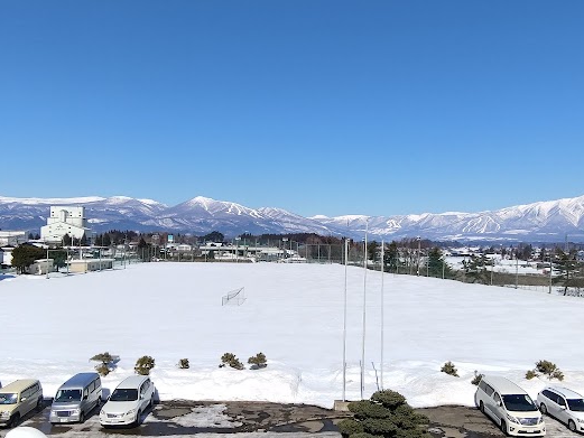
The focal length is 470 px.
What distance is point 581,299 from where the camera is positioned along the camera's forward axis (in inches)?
1374

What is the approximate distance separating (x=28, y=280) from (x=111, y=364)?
35.9 metres

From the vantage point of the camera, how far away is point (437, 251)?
57.0 meters

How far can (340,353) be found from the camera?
67.6 ft

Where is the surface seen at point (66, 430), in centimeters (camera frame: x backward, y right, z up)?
(-1255, -589, -555)

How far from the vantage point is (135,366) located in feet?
56.0

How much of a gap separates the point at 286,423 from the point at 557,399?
784cm

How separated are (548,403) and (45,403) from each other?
49.7 feet

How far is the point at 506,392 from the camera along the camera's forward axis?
12927 millimetres

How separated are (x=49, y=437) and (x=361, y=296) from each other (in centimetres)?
2762

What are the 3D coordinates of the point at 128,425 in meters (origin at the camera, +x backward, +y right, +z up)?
(-12.70, -4.34, -5.49)

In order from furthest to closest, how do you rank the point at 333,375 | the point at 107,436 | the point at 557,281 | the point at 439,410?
the point at 557,281
the point at 333,375
the point at 439,410
the point at 107,436

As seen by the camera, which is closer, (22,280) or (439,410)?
(439,410)

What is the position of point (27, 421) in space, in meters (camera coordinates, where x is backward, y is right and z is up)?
(-13.25, -7.29, -5.60)

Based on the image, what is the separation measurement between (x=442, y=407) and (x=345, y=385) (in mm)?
3166

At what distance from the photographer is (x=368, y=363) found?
19010 mm

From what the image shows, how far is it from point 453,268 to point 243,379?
44033 mm

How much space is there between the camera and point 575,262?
43.5 metres

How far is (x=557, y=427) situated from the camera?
42.3ft

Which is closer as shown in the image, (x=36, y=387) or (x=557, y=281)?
(x=36, y=387)

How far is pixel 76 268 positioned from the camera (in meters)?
60.5

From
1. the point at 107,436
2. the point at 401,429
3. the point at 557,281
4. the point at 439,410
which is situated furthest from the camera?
the point at 557,281

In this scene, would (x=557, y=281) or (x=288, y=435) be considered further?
(x=557, y=281)
